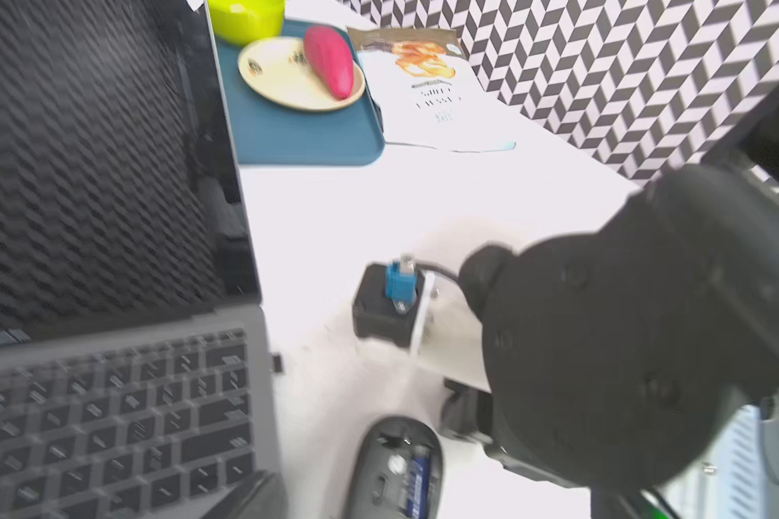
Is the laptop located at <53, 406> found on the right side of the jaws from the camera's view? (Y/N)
N
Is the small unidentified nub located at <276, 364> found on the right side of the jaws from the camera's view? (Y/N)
N
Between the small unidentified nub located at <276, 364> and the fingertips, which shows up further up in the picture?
the small unidentified nub located at <276, 364>
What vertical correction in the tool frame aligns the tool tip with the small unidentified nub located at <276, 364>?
8.6 cm down
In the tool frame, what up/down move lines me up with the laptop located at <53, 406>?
7.3 cm down
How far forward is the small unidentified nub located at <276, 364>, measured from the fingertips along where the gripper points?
13.8 cm
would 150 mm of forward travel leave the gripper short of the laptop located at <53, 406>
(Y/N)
N
